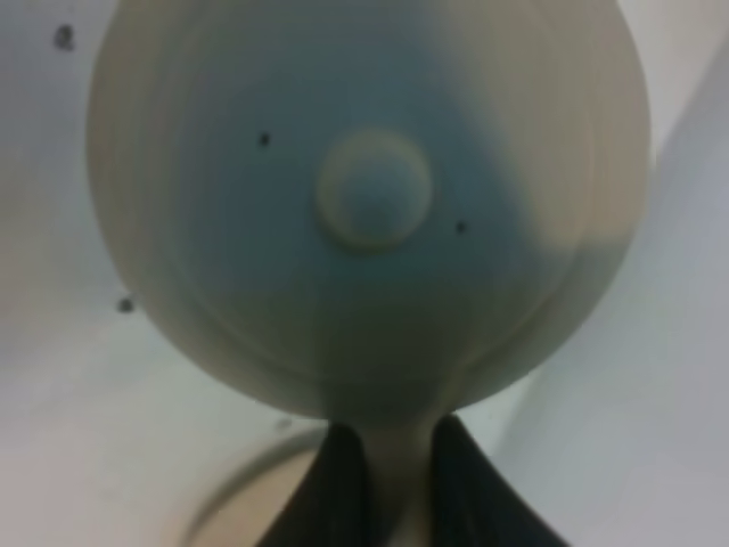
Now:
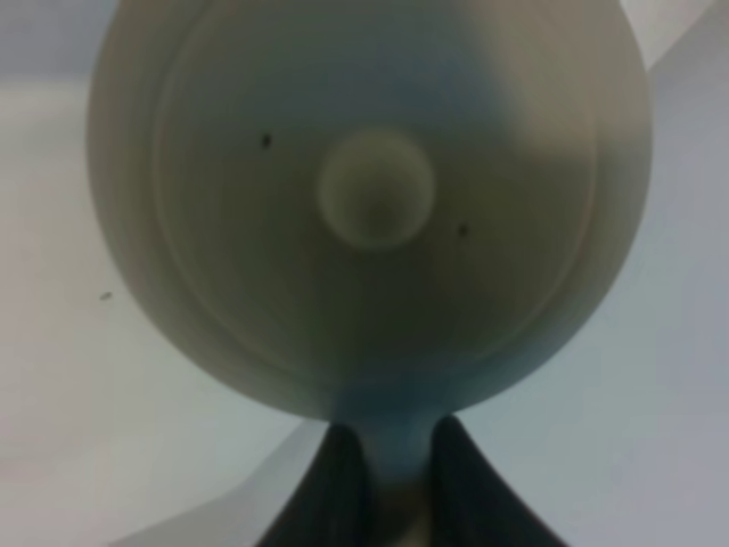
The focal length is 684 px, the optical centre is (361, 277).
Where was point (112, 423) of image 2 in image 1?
out of view
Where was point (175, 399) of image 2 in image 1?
out of view
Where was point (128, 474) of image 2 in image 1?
out of view
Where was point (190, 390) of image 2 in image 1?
out of view
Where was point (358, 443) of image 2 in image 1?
on the gripper
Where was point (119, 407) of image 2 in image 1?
out of view
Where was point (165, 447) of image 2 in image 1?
out of view
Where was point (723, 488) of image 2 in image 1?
out of view
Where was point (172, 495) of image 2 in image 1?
out of view
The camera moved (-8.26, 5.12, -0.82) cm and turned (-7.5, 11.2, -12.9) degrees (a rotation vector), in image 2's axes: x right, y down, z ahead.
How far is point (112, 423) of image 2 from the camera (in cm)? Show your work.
Same point in image 1: out of view, so can't triangulate
Depth by eye ≈ 40.1 cm
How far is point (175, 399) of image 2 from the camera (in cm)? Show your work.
Same point in image 1: out of view, so can't triangulate
Depth by eye ≈ 42.5 cm
